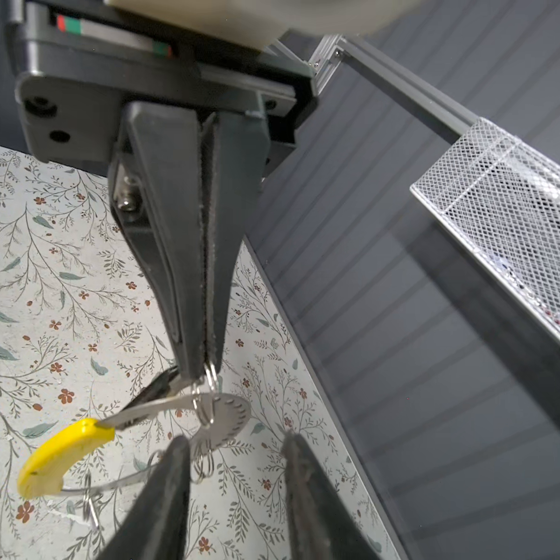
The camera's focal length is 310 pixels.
the yellow tag at (65, 455) approach-axis distance ahead of gripper (millimetres) = 15
sideways and up-down fingertip shift to the yellow tag at (65, 455) (millimetres; count right and down as positive) = -64, 23
